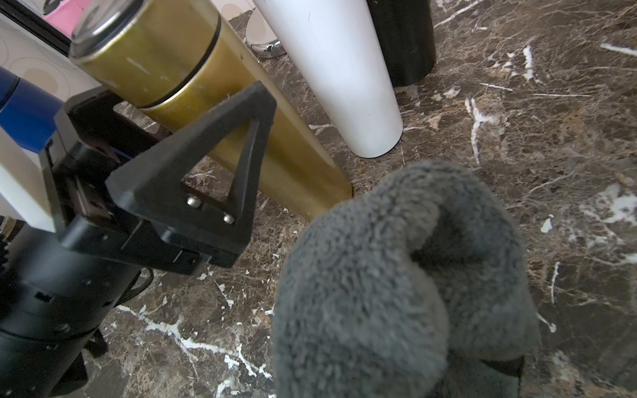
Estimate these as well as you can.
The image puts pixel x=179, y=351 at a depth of 0.32 m.
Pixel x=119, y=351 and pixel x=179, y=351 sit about 0.11 m from each other.
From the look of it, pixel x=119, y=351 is 0.36 m from the camera.
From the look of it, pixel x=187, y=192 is 0.13 m from the camera.
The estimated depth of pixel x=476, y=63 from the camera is 0.27 m.
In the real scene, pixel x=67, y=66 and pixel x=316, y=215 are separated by 0.85 m, point to point.
